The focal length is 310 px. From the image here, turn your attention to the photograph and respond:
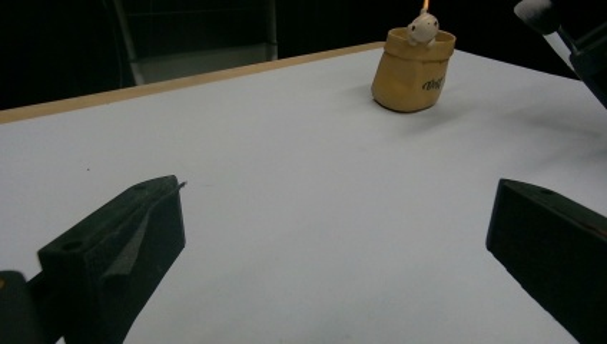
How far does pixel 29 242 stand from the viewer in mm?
188

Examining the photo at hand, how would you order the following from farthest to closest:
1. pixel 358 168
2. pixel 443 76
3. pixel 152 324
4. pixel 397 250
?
pixel 443 76
pixel 358 168
pixel 397 250
pixel 152 324

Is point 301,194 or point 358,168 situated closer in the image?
point 301,194

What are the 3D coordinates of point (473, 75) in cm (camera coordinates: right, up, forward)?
(26.4, 14.9, 47.7)

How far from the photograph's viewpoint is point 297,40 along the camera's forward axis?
6.010 feet

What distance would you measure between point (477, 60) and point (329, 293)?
1.778 feet

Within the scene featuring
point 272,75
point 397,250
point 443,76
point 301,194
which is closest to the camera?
point 397,250

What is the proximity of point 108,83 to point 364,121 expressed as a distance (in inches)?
59.39

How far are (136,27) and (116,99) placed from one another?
4.209ft

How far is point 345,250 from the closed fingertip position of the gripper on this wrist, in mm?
92

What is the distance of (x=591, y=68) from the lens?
26.0 cm

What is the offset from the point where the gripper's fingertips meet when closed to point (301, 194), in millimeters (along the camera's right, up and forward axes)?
(-12, -10, 123)

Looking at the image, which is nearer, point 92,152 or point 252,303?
point 252,303

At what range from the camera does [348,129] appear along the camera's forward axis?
32.2 cm

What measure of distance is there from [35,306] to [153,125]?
0.970 feet

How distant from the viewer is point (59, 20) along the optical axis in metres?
1.23

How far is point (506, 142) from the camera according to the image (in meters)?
0.31

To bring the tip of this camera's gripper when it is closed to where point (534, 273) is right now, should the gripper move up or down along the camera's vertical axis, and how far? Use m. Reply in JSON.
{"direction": "down", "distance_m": 0.018}

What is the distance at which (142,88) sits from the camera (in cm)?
42.3

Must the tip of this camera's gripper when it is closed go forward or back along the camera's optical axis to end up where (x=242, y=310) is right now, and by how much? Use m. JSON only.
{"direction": "forward", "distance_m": 0.046}

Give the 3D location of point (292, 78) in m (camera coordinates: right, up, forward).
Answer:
(-0.014, 0.135, 0.446)

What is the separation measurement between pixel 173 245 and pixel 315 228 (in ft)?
0.45

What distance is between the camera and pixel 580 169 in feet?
0.90

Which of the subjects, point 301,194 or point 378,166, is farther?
point 378,166

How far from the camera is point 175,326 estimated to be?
0.15 metres

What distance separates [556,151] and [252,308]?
318 millimetres

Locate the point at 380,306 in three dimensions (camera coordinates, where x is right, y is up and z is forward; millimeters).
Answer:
(41, -71, 163)
